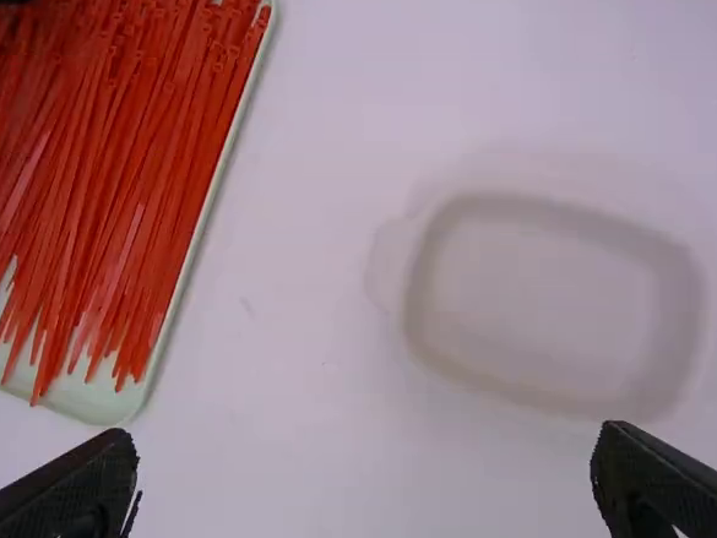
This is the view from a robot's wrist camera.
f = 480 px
Query: Find the depth of the surface at column 170, row 447. In meters, please. Tell me briefly.
Result: 0.358 m from the camera.
Query: Please verify whether the lens is less than 0.79 m from the surface at column 226, row 476.
Result: yep
Query: Give the pixel coordinates of a pale container.
Result: column 546, row 303
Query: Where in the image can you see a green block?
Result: This image doesn't seem to have a green block in it.
